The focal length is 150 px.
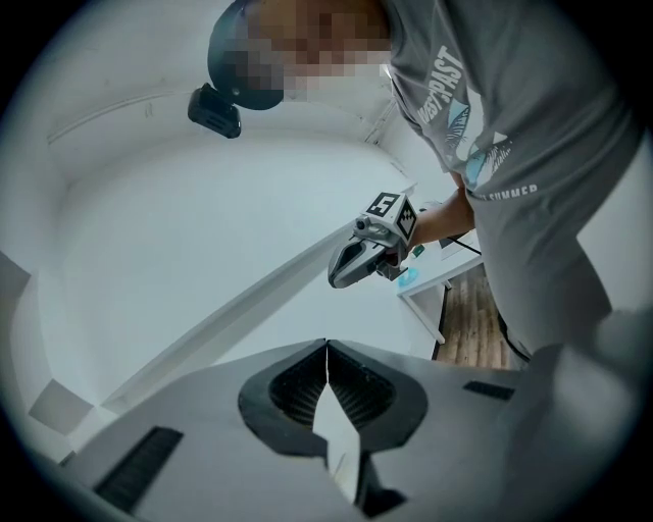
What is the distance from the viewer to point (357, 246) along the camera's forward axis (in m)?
0.301

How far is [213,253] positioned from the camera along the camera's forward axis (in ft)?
1.962

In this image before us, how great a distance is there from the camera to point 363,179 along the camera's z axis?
1.718 metres

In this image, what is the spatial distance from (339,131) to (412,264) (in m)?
2.598

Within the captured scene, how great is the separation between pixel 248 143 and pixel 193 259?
4.153ft

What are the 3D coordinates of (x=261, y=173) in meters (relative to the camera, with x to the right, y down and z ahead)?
(-0.484, -0.644, 0.997)

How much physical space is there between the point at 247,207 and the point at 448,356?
6.243 feet

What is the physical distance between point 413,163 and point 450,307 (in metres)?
3.368

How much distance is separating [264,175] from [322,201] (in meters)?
0.476

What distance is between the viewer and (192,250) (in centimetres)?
55.2

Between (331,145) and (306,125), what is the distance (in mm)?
481

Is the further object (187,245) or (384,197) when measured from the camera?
(187,245)

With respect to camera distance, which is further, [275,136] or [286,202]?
[275,136]

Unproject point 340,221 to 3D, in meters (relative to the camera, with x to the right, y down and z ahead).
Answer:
(0.094, -0.289, 1.110)

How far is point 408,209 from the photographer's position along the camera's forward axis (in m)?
0.254

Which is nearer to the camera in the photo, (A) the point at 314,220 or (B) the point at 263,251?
(B) the point at 263,251

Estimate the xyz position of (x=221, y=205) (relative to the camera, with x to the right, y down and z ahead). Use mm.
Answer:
(-583, -308, 728)

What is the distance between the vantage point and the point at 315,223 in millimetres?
979

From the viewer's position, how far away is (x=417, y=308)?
1.195 metres

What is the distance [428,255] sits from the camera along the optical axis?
1.358 metres

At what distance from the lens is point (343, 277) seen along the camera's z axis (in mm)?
262

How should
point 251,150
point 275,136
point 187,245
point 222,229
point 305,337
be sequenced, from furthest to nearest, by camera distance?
1. point 275,136
2. point 251,150
3. point 305,337
4. point 222,229
5. point 187,245

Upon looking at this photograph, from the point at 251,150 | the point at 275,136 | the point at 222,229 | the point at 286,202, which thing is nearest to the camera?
the point at 222,229
